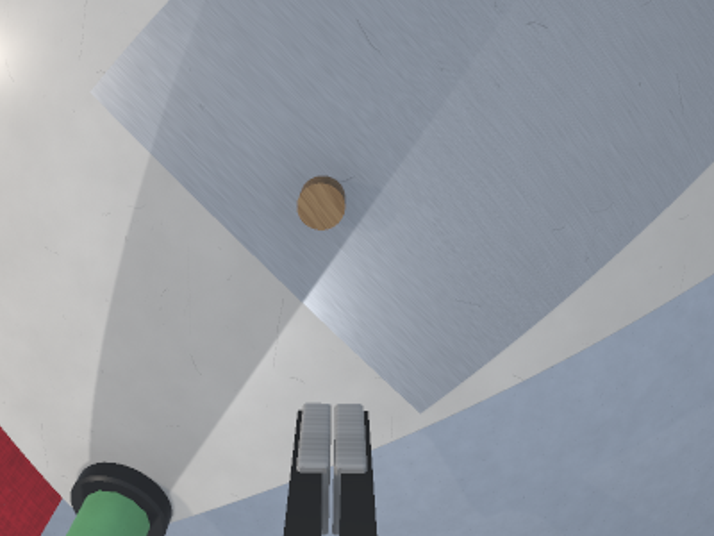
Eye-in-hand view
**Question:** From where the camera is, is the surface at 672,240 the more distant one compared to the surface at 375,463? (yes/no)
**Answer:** No.

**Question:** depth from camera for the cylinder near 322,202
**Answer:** Around 31.1 centimetres.

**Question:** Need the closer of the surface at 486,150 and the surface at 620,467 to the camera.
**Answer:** The surface at 486,150.

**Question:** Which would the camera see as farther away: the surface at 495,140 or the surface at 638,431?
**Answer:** The surface at 638,431.

